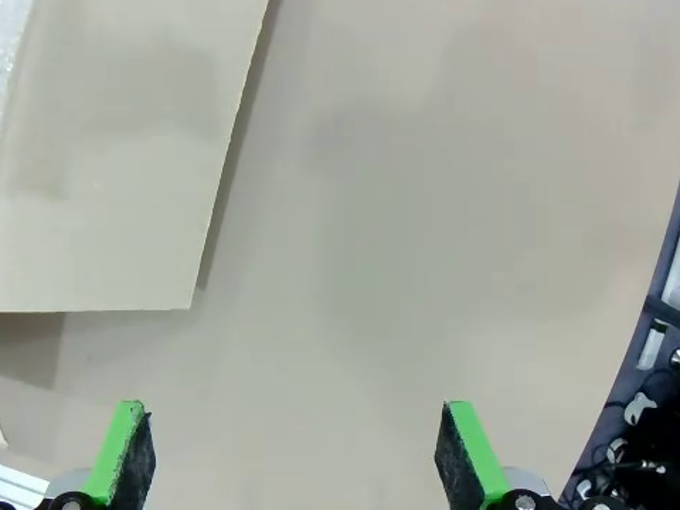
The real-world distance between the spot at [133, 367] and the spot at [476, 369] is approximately 9.5 inches.
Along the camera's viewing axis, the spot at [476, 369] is 14.0 inches out.
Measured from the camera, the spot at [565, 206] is 13.3 inches away.
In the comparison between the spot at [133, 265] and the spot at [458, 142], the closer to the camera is the spot at [133, 265].
